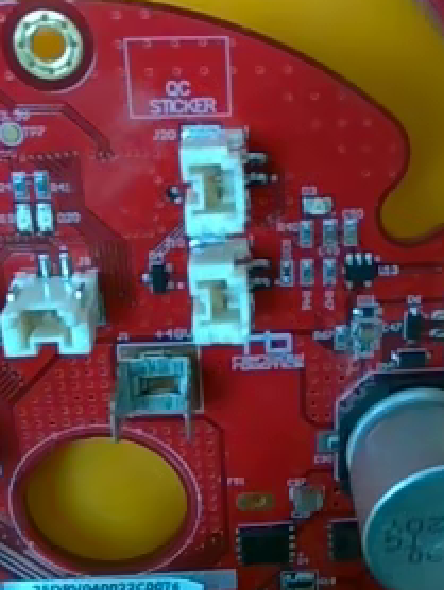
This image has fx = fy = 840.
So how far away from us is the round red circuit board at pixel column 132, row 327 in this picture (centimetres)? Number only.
8.9
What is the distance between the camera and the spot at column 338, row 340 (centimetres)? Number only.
8.9
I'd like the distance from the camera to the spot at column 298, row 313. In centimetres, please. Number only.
8.8
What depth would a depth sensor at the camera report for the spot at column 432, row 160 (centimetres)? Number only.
9.3
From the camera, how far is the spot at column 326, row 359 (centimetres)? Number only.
9.0
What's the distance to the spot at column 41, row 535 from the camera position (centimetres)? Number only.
10.1
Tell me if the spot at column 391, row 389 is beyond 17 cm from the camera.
No.
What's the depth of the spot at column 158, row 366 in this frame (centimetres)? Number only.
9.0
